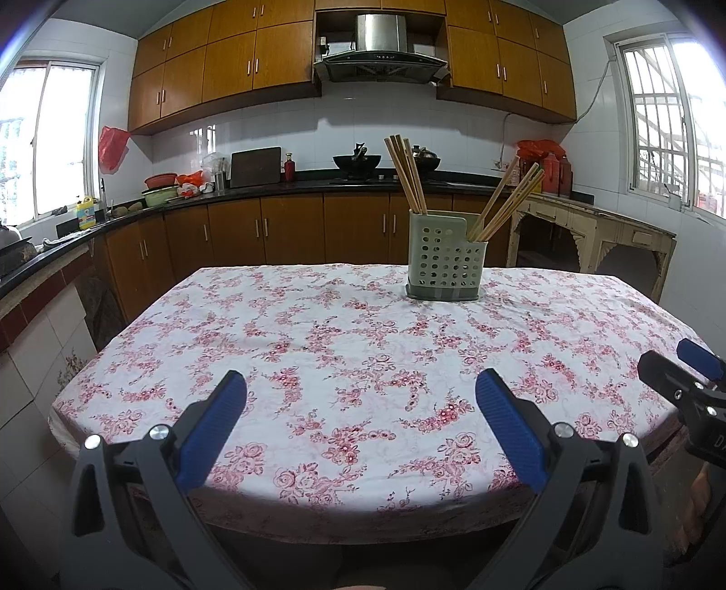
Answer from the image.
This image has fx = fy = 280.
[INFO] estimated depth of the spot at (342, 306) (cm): 44.6
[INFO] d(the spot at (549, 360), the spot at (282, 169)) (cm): 213.5
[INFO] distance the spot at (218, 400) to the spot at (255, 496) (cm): 13.9
